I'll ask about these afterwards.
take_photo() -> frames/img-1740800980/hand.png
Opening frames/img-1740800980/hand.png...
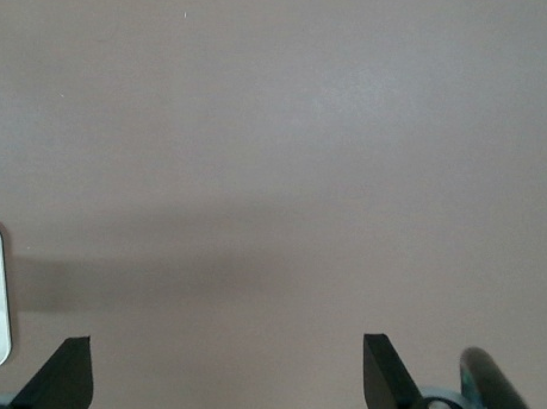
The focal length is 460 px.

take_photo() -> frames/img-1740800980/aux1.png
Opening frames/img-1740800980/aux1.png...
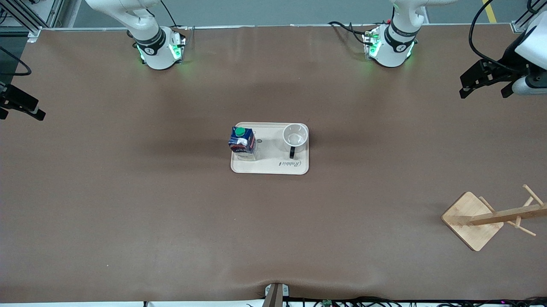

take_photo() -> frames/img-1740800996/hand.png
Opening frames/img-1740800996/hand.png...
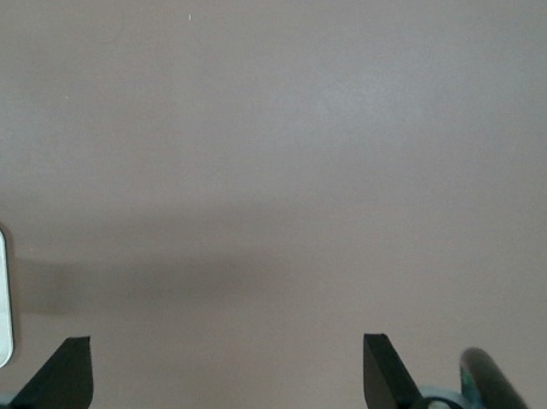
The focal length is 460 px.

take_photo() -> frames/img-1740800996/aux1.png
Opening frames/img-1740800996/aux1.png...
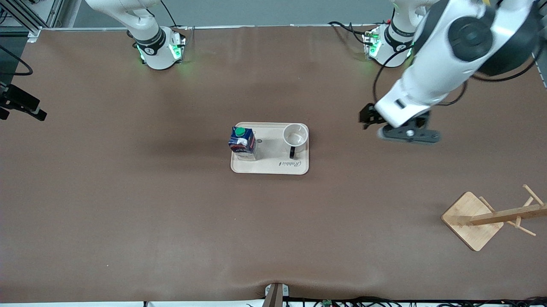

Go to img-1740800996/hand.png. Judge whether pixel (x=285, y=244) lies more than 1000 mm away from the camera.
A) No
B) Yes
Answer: A
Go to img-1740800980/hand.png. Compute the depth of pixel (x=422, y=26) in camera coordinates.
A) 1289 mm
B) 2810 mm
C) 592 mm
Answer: C
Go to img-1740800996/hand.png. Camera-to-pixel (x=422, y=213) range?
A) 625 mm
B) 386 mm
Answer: A
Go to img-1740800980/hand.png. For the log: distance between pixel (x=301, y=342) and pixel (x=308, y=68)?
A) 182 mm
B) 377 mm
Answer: B
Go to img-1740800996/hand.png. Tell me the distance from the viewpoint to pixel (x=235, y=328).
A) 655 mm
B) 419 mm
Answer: A
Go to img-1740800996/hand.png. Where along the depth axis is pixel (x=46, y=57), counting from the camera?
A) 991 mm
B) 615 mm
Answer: B
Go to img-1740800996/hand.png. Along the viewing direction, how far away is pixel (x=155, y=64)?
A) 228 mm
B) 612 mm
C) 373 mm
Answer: B
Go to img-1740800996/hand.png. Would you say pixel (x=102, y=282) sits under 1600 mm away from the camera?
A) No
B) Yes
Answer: B
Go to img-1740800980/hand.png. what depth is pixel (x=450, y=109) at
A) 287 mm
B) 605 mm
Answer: B
